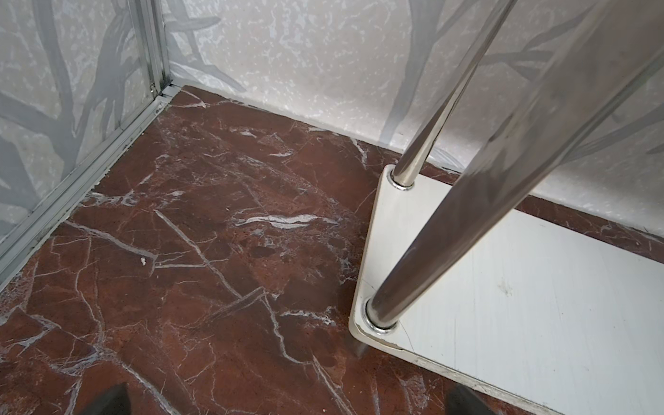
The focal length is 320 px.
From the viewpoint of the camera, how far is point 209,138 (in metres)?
0.435

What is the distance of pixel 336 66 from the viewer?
484 mm

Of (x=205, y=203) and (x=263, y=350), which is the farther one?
(x=205, y=203)

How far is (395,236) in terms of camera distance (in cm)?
32.0

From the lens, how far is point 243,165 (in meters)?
0.419

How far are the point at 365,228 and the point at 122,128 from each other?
0.395 metres

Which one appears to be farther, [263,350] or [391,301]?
[263,350]

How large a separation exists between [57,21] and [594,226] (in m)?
0.746

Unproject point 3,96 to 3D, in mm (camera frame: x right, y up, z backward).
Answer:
(-333, 106, -288)

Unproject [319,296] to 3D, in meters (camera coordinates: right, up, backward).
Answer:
(-0.015, -0.088, -0.332)

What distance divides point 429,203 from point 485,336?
13.5 centimetres

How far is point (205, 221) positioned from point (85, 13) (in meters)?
0.283

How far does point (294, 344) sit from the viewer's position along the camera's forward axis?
0.965 feet

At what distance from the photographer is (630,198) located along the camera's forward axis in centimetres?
55.4

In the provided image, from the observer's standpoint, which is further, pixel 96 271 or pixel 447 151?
pixel 447 151

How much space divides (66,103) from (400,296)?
0.442 meters

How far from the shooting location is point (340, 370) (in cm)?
29.2

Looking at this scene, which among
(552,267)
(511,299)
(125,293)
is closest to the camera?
(125,293)

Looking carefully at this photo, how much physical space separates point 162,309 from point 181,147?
214mm

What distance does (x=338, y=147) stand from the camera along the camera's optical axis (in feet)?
1.608

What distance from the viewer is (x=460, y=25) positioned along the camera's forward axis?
0.434m

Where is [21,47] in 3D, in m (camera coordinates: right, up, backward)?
(-0.318, 0.153, -0.296)

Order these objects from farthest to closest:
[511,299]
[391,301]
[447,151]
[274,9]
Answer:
[447,151], [274,9], [511,299], [391,301]
